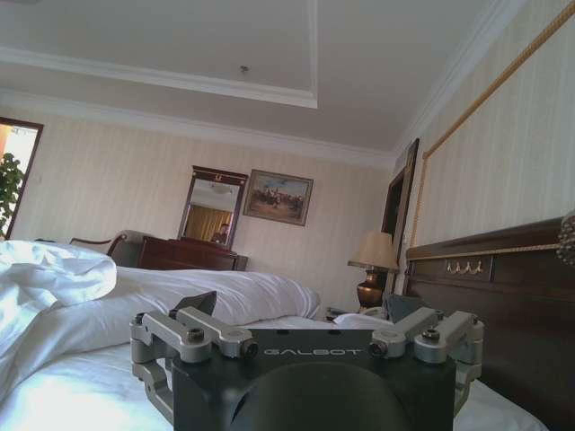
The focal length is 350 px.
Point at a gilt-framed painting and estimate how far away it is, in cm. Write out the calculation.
Position in the image: (278, 197)
Opposite edges: (247, 191), (308, 202)
Apparent size = √((308 − 247)² + (202 − 191)²) = 62 px
Actual size ≈ 78.8 cm
Distance = focal length × actual size / apparent size = 350 × 78.8 / 62 = 444.8 cm
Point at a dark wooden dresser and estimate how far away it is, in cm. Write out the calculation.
Position in the image: (160, 253)
Opposite edges: (141, 252), (247, 259)
Apparent size = √((247 − 141)² + (259 − 252)²) = 106 px
Actual size ≈ 122.0 cm
Distance = focal length × actual size / apparent size = 350 × 122.0 / 106 = 402.8 cm
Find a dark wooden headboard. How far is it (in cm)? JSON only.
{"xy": [519, 292], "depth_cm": 111.5}
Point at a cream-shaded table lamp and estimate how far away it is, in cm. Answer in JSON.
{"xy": [374, 256], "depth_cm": 289.2}
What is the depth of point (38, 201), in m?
4.744
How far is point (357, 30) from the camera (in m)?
2.323
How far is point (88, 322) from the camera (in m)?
0.933
